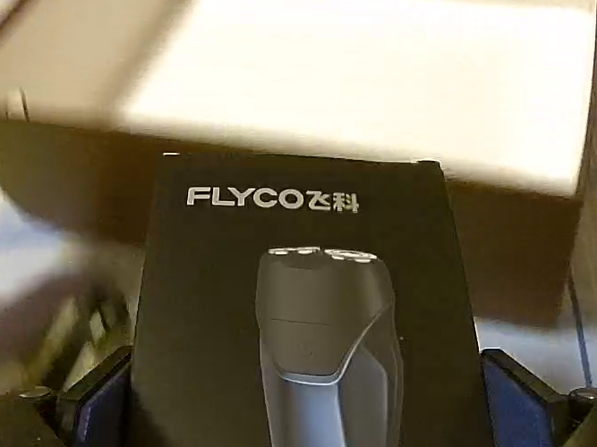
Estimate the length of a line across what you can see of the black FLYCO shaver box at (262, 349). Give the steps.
Real size: about 6.1 cm
Edge pixels: (134, 348), (477, 351)
Size in pixels = sqrt((477 - 134)^2 + (351 - 348)^2) = 343 px
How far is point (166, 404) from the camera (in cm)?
10.8
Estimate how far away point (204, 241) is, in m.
0.13
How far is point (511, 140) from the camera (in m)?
0.38
